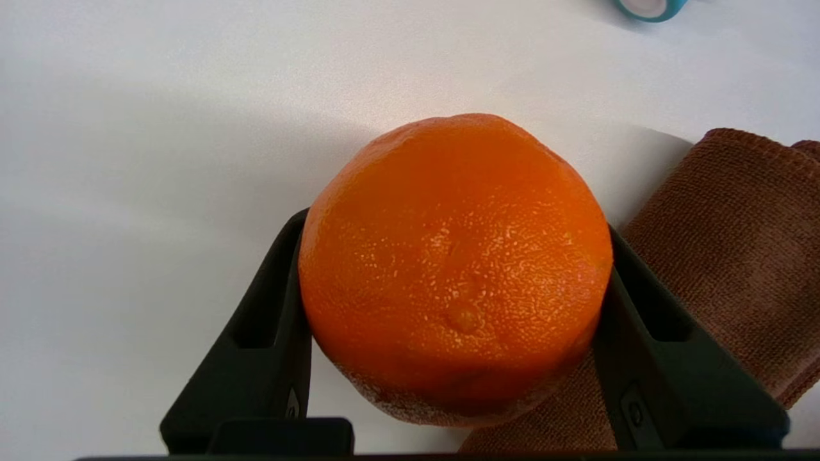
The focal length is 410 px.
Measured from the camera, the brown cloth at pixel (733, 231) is 12.5 centimeters away.
